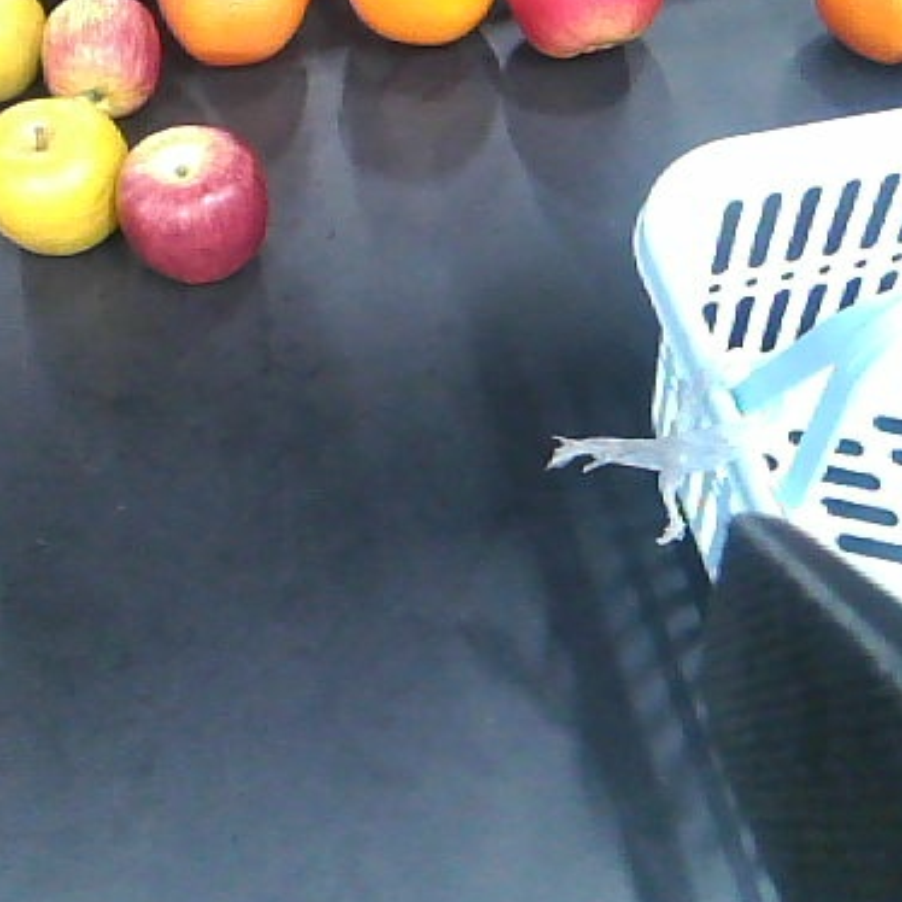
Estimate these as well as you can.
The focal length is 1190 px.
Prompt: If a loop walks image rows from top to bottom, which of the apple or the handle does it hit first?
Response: the apple

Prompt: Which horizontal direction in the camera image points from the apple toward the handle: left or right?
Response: right

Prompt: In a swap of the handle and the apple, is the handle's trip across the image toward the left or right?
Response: left

